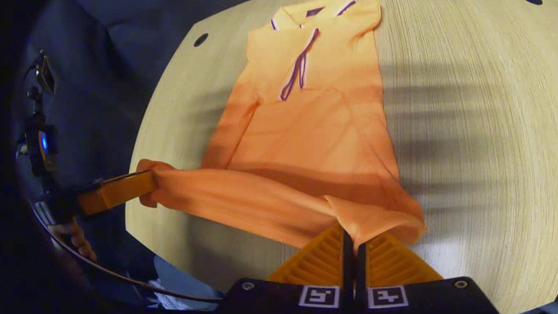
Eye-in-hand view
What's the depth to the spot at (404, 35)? 10.3 in
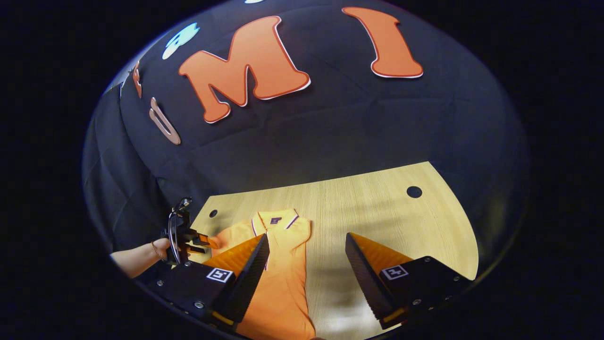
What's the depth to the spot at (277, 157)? 20.5 in
